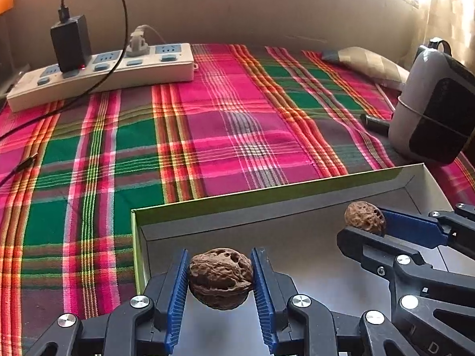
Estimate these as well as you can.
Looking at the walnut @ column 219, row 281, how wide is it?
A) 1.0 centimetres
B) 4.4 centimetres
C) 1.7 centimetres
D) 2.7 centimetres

D

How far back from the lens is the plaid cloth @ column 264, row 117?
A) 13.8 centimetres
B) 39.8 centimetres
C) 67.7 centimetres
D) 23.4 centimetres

D

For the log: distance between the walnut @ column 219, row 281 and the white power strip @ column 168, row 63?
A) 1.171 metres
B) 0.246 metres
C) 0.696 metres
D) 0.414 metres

B

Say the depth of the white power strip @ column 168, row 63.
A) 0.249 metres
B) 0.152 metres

A

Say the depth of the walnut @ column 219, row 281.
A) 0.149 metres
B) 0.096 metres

B

